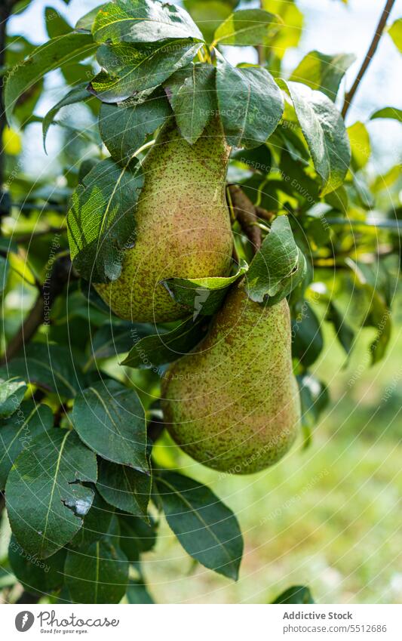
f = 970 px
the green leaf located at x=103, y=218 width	3.1 centimetres
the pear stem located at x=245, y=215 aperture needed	1.1 centimetres
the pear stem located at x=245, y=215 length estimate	3.6 centimetres
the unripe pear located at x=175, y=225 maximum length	10.3 centimetres
